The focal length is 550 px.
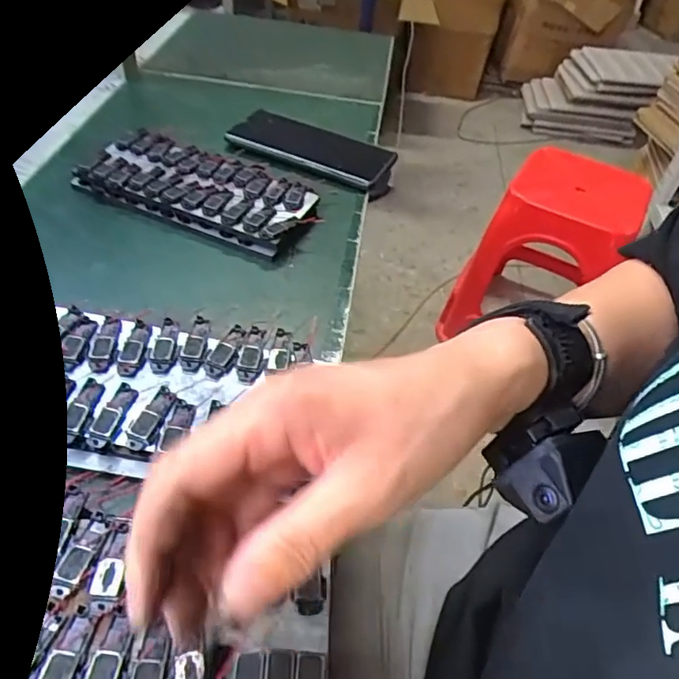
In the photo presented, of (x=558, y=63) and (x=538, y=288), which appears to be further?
(x=558, y=63)

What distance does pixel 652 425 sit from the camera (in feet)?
0.63

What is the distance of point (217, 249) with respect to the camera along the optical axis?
17.61 inches

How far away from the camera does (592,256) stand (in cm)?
114.3

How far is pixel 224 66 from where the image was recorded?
2.549 feet

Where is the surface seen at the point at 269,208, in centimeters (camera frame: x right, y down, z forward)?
(-5.8, -11.0, 46.2)

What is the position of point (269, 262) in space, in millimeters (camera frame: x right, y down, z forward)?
(-56, -61, 442)

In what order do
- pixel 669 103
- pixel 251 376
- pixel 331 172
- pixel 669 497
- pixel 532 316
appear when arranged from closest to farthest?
pixel 669 497
pixel 532 316
pixel 251 376
pixel 331 172
pixel 669 103

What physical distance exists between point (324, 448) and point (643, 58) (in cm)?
238.3

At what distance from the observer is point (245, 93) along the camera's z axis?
0.68 metres

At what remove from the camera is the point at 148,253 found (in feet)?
1.50

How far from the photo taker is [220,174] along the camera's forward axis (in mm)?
487

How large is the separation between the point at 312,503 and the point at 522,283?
149.7 cm

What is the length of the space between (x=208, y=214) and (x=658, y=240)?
1.056 ft

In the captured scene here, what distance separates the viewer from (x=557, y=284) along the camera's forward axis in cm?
157.0

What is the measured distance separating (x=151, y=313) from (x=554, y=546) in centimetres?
26.9

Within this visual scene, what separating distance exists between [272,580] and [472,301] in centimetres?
118.8

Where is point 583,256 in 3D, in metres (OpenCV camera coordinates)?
(0.510, -0.173, 1.160)

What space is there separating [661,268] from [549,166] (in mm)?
957

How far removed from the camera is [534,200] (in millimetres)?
1113

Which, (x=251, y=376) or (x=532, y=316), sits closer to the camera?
(x=532, y=316)

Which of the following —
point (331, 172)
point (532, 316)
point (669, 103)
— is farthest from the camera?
point (669, 103)

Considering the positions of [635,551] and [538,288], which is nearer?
[635,551]
